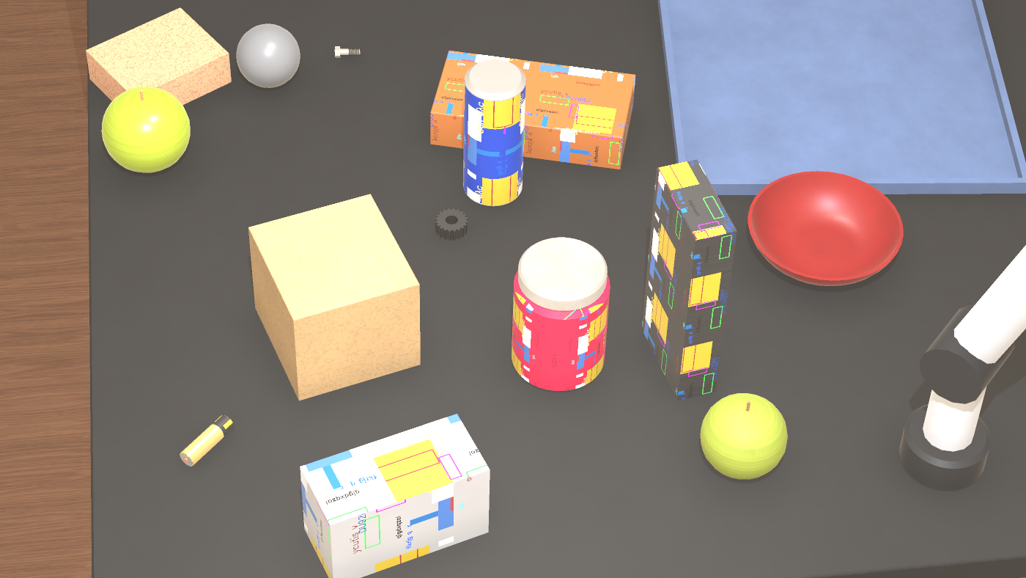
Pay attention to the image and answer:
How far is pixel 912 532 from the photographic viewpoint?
5.931 ft

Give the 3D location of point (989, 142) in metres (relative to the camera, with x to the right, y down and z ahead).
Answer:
(0.441, -0.135, 2.120)

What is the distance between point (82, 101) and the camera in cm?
342.5

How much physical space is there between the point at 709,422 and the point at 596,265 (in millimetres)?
155

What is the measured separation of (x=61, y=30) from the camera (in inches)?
139.26

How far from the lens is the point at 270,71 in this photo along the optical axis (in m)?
2.117

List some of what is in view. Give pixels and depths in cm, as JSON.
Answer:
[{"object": "bolt", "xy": [345, 51], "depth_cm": 218.2}]

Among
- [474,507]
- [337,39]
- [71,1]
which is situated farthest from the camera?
[71,1]

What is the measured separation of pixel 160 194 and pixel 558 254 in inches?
16.11

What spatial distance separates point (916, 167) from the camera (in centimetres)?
209.4

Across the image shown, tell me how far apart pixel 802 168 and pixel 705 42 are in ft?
0.626

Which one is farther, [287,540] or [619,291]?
[619,291]

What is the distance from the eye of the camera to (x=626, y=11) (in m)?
2.244

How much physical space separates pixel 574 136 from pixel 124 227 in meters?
0.410

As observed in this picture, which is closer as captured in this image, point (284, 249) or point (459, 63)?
point (284, 249)

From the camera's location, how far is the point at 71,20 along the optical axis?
139.90 inches

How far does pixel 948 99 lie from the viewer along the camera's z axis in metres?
2.160

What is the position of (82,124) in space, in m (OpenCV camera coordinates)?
(-0.637, -0.244, 3.391)
